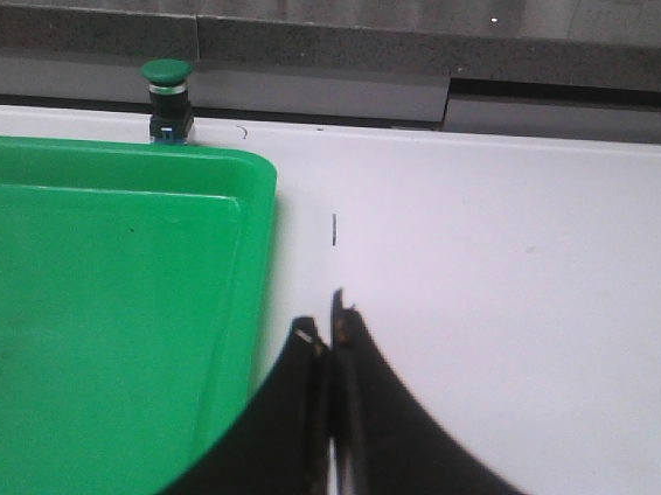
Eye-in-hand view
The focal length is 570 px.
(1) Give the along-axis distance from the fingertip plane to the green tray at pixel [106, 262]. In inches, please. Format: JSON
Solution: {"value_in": 8.8}
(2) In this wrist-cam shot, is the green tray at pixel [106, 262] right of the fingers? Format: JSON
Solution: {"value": false}
